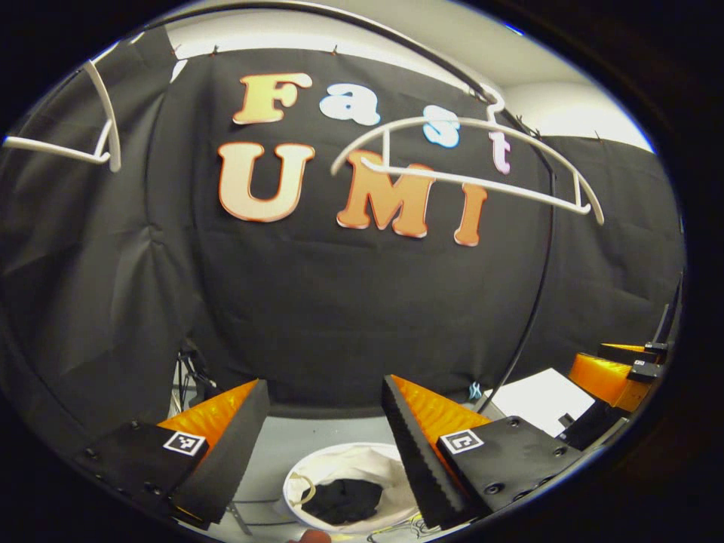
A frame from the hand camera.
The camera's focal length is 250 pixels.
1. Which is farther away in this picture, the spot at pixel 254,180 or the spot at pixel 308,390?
the spot at pixel 308,390
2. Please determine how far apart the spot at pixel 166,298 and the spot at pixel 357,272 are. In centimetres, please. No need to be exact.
roughly 75 centimetres
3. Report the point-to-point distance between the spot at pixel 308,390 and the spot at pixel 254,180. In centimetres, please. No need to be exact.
roughly 105 centimetres
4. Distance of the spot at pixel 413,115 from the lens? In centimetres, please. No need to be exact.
roughly 77 centimetres
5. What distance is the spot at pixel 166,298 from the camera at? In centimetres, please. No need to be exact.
roughly 68 centimetres
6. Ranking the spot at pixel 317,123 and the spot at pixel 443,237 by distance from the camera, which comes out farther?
the spot at pixel 443,237
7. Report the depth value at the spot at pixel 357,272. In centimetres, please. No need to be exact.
roughly 89 centimetres
